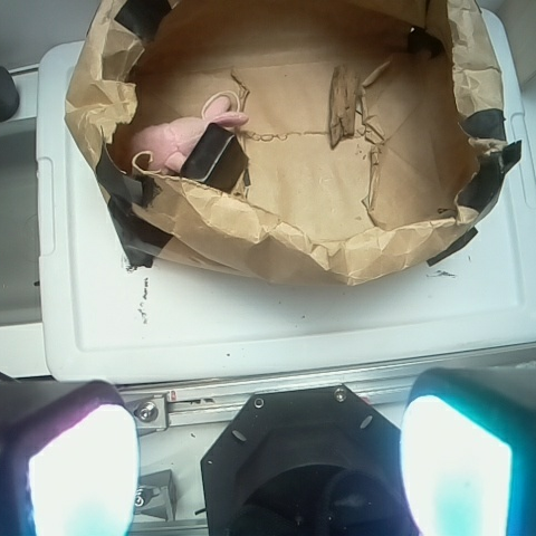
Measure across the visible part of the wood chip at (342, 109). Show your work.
True size ≈ 6.2 cm
Edge pixels: (342, 139), (344, 66)
Size in the image = sqrt((344 - 342)^2 + (139 - 66)^2) = 73 px
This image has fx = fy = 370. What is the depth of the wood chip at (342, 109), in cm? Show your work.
Distance = focal length * true size / size in the image = 370 * 6.2 / 73 = 31.4 cm
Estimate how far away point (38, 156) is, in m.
0.293
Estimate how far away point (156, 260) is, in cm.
28.8
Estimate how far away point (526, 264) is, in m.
0.292
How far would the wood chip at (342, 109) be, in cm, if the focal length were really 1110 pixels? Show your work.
Distance = focal length * true size / size in the image = 1110 * 6.2 / 73 = 94.3 cm
